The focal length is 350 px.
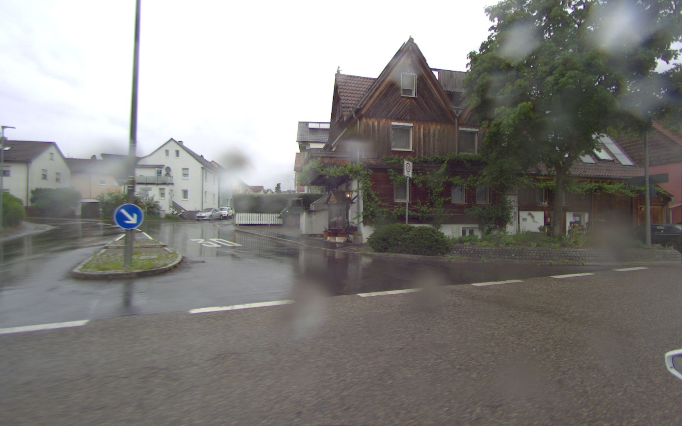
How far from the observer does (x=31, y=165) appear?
4415cm

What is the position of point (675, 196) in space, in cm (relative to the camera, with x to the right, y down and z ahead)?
(2173, -118, 2288)

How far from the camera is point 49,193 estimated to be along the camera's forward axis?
41.9 m

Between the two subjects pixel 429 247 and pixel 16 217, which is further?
pixel 16 217

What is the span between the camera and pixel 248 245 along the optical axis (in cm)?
2807

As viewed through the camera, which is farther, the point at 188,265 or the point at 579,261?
the point at 579,261

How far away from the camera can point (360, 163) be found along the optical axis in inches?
665

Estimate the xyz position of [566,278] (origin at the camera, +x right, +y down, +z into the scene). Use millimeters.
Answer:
(5560, 1509, 8743)

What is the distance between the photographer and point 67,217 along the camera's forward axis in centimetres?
4458

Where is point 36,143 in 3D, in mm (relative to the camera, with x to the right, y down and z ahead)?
(-40503, -9100, 46145)

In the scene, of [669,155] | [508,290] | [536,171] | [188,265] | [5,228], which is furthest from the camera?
[669,155]

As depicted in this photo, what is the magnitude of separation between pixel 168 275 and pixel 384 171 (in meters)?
11.3

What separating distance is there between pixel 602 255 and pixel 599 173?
34.7 feet

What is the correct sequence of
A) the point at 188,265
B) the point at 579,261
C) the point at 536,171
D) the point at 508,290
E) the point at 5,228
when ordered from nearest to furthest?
the point at 508,290
the point at 188,265
the point at 579,261
the point at 536,171
the point at 5,228

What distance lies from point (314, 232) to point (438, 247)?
840 cm

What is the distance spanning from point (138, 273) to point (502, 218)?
16.8 m

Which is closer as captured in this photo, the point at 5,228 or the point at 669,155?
the point at 5,228

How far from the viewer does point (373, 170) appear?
56.0 ft

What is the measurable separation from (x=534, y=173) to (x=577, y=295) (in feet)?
45.9

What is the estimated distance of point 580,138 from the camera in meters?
13.0

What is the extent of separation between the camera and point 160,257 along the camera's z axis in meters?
9.26

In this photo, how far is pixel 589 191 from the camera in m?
20.5

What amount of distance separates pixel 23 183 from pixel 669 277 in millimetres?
59719
